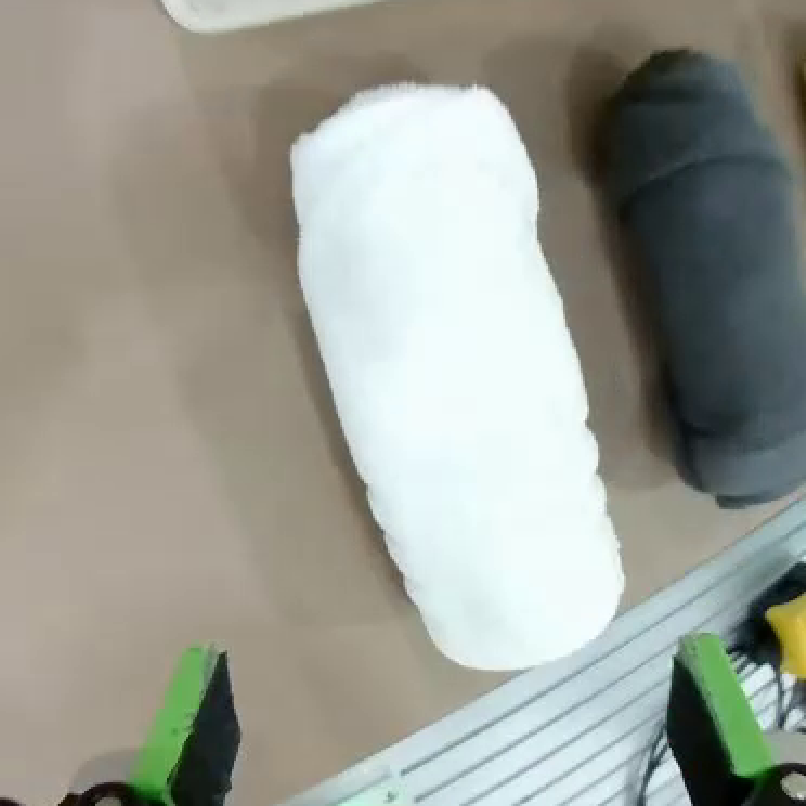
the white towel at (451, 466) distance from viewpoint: 26 centimetres
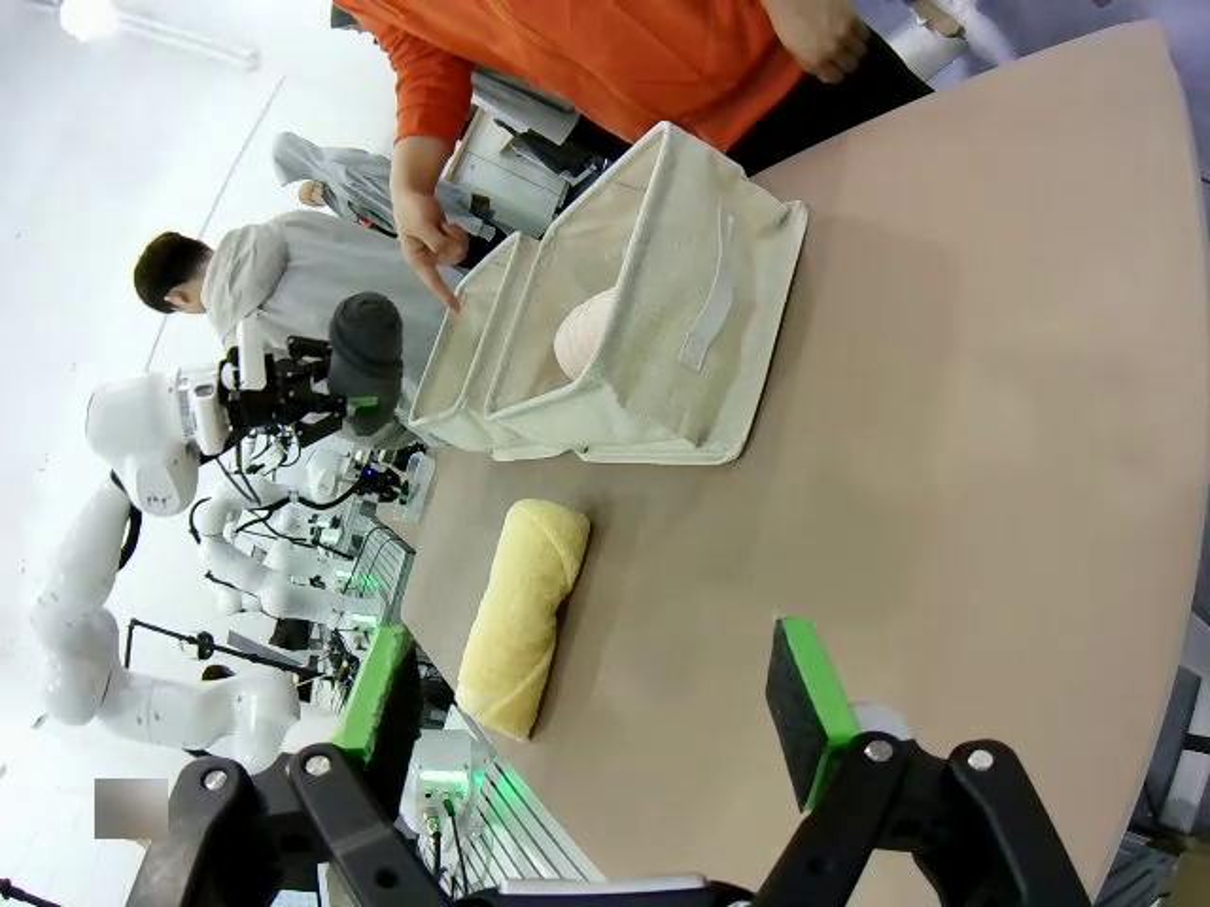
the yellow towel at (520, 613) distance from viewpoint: 60 centimetres
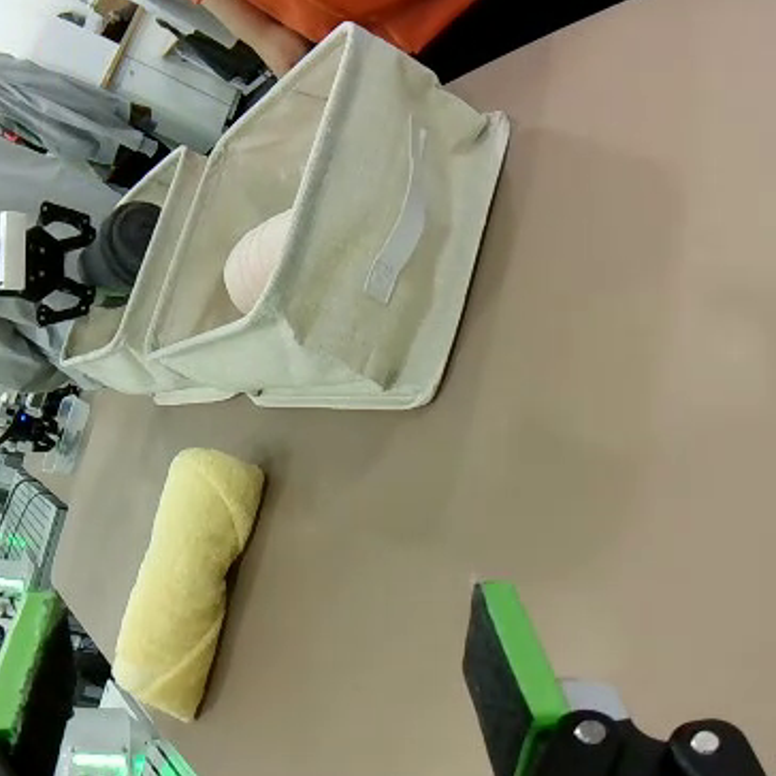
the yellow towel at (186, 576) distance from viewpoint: 60 centimetres
